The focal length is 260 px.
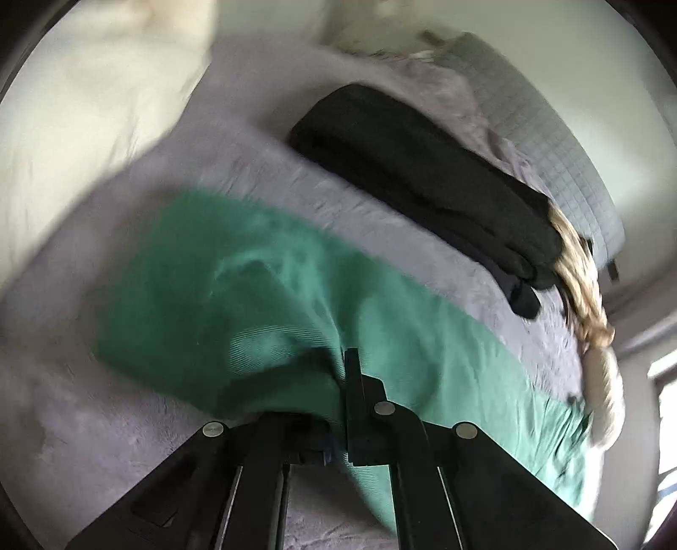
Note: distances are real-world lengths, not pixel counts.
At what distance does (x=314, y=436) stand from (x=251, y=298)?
0.210 ft

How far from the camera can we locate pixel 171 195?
0.13 m

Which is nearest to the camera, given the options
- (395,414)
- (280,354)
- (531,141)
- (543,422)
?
(395,414)

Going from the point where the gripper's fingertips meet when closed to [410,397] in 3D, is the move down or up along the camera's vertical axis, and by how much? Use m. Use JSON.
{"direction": "down", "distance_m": 0.028}

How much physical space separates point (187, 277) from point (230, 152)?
10.8cm

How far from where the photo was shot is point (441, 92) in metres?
0.81

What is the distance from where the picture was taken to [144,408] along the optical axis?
0.09m

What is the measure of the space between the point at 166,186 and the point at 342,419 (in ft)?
0.53

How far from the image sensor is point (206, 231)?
0.12 metres

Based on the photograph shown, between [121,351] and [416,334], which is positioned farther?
[416,334]

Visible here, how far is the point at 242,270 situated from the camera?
0.12 m

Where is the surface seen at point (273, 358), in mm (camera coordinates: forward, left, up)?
(99, 27, -28)

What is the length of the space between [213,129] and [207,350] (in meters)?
0.17

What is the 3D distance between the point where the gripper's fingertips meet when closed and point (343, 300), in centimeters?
3.0

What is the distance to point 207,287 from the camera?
0.358ft

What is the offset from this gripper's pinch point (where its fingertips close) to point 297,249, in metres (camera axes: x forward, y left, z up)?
(0.010, 0.024, 0.056)

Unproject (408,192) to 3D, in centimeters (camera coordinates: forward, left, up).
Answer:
(21.3, -5.8, 8.4)

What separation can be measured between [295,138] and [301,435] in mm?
212

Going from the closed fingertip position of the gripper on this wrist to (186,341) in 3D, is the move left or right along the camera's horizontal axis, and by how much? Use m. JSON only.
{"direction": "left", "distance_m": 0.069}

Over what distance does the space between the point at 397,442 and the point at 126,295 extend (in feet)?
0.43

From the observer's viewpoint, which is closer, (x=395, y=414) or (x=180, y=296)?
(x=395, y=414)

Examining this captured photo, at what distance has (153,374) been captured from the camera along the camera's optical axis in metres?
0.09

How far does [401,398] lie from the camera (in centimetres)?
13.5

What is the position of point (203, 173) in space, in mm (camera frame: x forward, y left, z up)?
(145, 93, 76)

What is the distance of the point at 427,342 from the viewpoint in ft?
0.51

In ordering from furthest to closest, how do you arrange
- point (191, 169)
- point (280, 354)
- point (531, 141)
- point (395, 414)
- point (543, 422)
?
point (531, 141), point (543, 422), point (191, 169), point (280, 354), point (395, 414)
